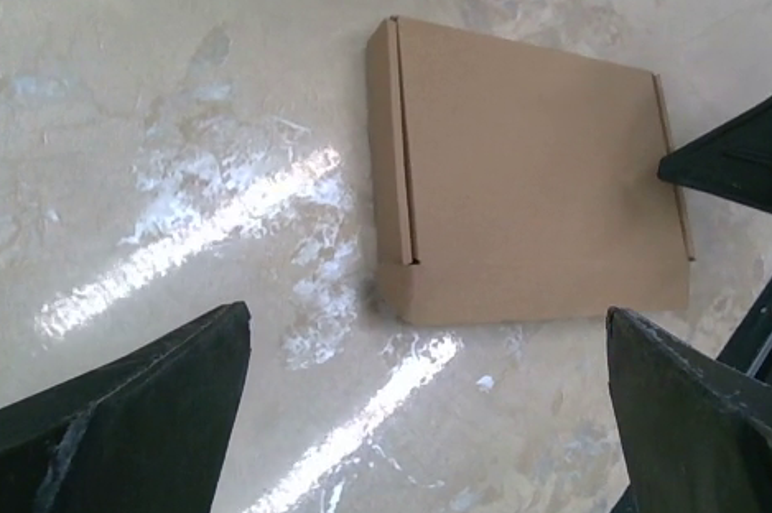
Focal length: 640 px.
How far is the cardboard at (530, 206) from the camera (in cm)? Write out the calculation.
Physical span ≈ 15.9 cm
Endpoints: (522, 44), (537, 320)
Span in the image = √((537 - 522)² + (320 - 44)²) = 276 px
Depth = focal length · physical span / span in the image = 640 · 15.9 / 276 = 36.9 cm
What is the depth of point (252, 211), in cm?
30.5
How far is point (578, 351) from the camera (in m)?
0.382
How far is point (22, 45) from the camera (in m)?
0.273
